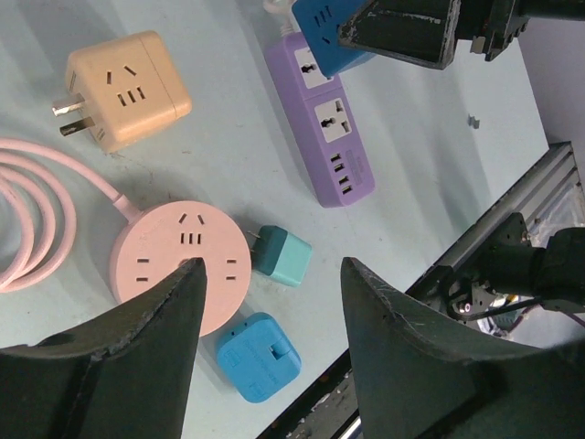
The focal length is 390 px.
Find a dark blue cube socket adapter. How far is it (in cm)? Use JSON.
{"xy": [258, 358], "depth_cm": 31.7}
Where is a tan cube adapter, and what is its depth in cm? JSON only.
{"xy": [129, 96], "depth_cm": 23.7}
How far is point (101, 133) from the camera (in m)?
0.249
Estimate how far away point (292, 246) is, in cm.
33.3
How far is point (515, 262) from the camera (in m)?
0.473
